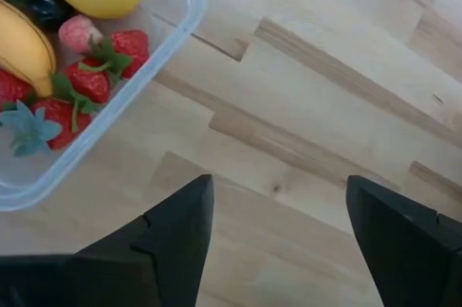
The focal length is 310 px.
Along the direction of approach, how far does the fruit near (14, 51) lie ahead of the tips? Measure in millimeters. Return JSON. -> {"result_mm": 94}
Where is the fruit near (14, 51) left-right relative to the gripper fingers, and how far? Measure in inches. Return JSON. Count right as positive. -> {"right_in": -6.2}
